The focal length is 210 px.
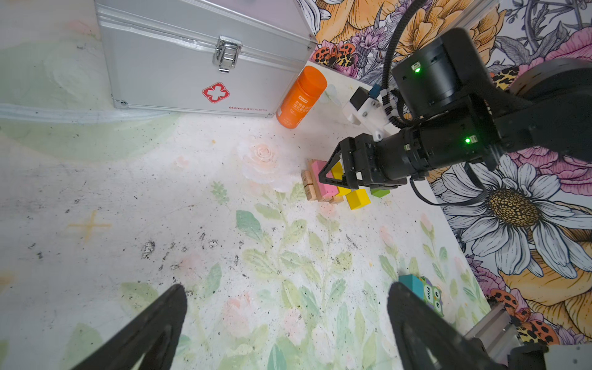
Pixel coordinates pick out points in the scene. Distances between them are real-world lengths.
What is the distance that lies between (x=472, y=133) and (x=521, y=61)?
60.9cm

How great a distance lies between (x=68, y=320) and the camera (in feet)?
0.60

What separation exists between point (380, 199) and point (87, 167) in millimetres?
521

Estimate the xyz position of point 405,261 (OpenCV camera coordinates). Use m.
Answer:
(0.249, 0.166, 0.442)

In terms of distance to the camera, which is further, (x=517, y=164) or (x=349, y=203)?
(x=517, y=164)

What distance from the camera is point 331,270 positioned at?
0.34 metres

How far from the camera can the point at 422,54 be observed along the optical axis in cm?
20.5

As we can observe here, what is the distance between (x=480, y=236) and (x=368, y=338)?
53.1 cm

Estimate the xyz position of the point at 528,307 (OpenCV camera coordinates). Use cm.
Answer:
(61.3, 31.0, 53.2)

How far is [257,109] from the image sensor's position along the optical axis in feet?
1.26

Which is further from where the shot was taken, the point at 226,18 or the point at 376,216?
the point at 376,216

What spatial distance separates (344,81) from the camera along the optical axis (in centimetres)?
66.5

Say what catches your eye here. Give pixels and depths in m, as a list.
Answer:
- bottle (301, 96): 0.375 m

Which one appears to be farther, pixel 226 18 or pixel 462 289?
pixel 462 289

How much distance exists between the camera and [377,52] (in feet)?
2.28

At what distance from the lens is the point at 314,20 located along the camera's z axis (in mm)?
557

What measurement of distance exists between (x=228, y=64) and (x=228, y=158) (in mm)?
127

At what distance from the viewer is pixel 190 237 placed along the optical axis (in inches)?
10.25
